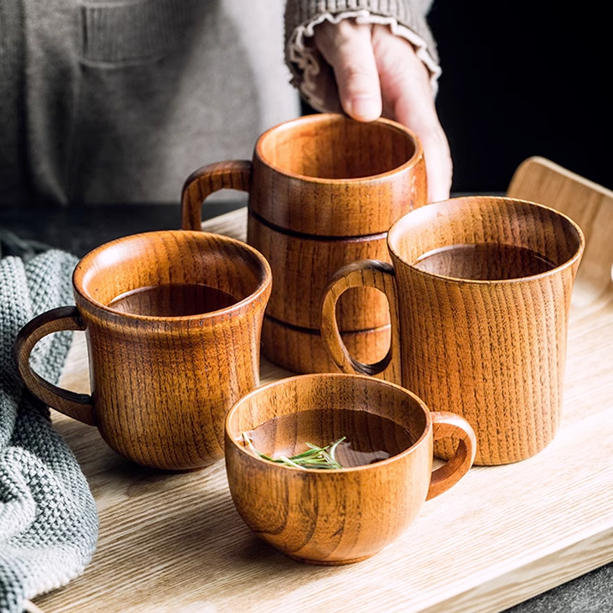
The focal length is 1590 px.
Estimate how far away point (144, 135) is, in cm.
111.7
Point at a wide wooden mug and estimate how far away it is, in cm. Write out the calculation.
Pixel: (474, 316)
Opposite edges: (445, 201), (513, 461)
Apparent size = sqrt((513 - 445)^2 + (461 - 201)^2) = 269 px
Actual size: about 11.7 cm
Distance from the camera = focal length * actual size / apparent size = 1590 * 11.7 / 269 = 69.2 cm
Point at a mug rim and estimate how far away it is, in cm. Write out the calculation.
Pixel: (330, 470)
Opposite edges: (225, 422), (431, 424)
Apparent size = sqrt((431 - 225)^2 + (424 - 422)^2) = 206 px
Actual size: about 8.2 cm
Distance from the camera = focal length * actual size / apparent size = 1590 * 8.2 / 206 = 63.3 cm
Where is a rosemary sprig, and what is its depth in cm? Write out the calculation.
Pixel: (303, 458)
Opposite edges: (245, 445), (339, 463)
Apparent size = sqrt((339 - 245)^2 + (463 - 445)^2) = 96 px
Actual size: about 3.9 cm
Distance from the camera = focal length * actual size / apparent size = 1590 * 3.9 / 96 = 64.6 cm
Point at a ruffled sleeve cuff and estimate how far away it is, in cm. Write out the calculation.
Pixel: (320, 69)
Opposite edges: (288, 65), (431, 43)
Apparent size = sqrt((431 - 288)^2 + (65 - 43)^2) = 145 px
Actual size: about 8.4 cm
Distance from the camera = focal length * actual size / apparent size = 1590 * 8.4 / 145 = 92.1 cm
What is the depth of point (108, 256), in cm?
70.4
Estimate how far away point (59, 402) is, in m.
0.701
